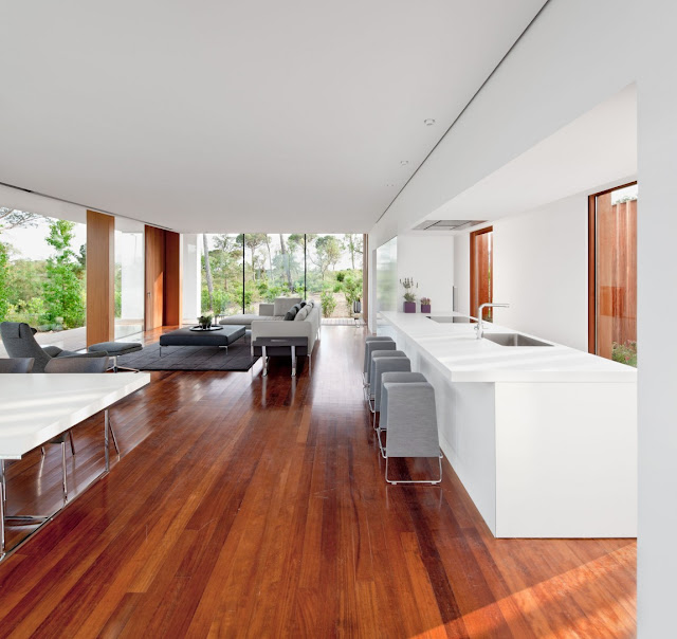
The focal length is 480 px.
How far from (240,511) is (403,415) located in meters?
1.19

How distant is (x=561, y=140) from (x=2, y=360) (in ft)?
12.2

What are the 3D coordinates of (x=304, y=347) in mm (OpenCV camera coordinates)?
(-517, 421, 7195)

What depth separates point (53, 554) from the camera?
2.29 meters

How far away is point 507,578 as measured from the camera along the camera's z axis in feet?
6.99

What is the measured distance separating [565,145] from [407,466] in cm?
233

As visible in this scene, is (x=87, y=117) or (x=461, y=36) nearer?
(x=461, y=36)

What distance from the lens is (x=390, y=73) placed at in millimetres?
2744

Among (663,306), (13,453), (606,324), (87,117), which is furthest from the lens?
(606,324)

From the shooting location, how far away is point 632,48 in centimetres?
144

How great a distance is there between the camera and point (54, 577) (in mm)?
2117

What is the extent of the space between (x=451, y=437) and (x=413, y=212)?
271cm

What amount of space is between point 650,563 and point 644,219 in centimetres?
99

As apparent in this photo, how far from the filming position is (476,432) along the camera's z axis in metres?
2.85

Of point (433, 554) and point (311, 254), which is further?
point (311, 254)

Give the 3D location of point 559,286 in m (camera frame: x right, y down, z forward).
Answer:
(2.23, -0.34, 4.85)

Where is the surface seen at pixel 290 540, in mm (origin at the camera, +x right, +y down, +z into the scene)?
(-246, 1126, 2443)

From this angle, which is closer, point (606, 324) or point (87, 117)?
point (87, 117)

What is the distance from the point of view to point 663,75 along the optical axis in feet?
4.22

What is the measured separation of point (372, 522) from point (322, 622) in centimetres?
84

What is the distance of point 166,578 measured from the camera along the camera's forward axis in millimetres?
2115

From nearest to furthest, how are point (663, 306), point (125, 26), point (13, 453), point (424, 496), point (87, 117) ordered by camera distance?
point (663, 306), point (13, 453), point (125, 26), point (424, 496), point (87, 117)

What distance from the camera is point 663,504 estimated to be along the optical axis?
131 centimetres
